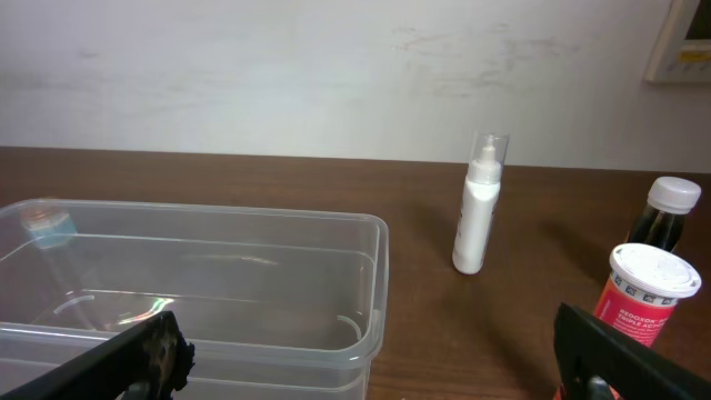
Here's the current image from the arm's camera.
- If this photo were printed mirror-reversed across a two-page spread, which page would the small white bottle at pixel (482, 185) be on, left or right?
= left
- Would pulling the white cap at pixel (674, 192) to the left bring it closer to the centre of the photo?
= yes
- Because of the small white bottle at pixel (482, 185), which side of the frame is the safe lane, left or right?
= left
